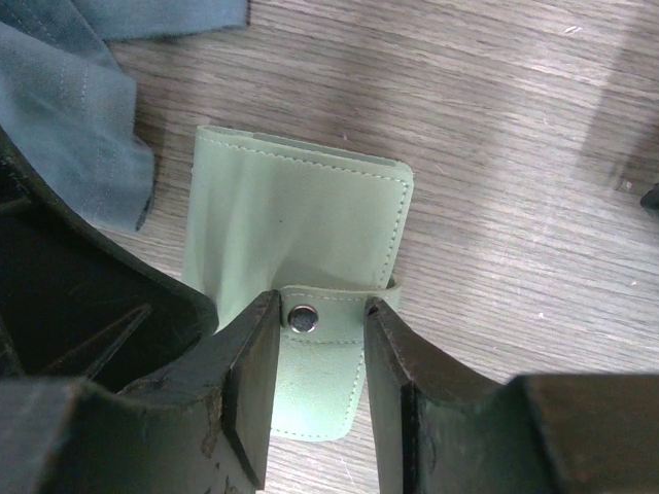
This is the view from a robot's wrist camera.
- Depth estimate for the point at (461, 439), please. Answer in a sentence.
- The point at (461, 439) sits about 0.049 metres away.
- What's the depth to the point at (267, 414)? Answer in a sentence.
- Its depth is about 0.115 metres.
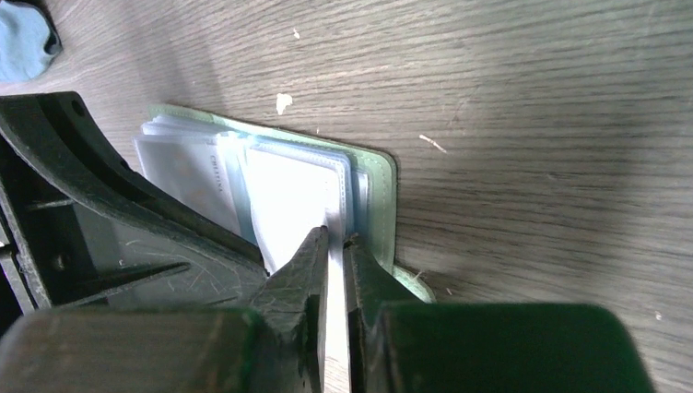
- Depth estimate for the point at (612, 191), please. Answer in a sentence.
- The point at (612, 191) sits about 0.092 metres away.
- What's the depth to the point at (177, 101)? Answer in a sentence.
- Its depth is about 0.206 metres.
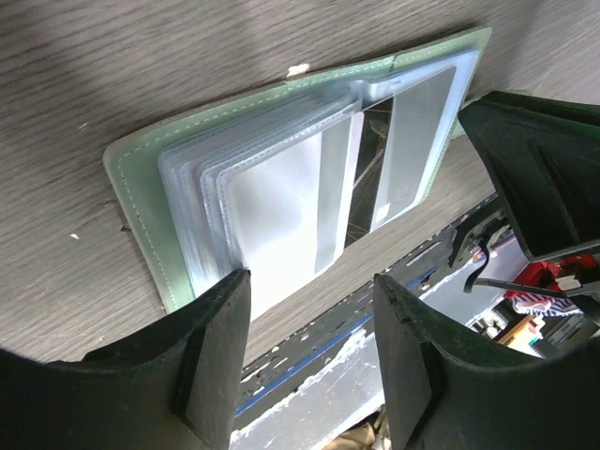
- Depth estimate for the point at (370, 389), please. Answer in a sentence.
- The point at (370, 389) sits about 0.610 metres away.
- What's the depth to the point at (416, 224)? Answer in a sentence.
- Its depth is about 0.277 metres.
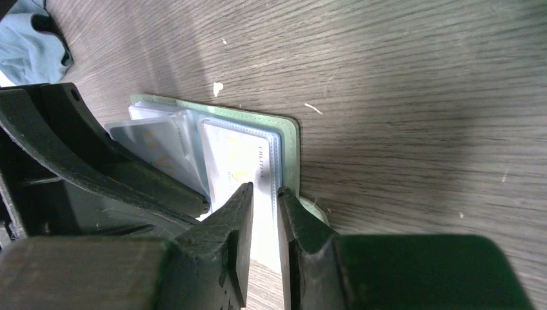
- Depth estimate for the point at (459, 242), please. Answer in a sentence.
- The point at (459, 242) sits about 0.034 metres away.
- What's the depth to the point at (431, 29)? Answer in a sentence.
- Its depth is about 0.086 metres.
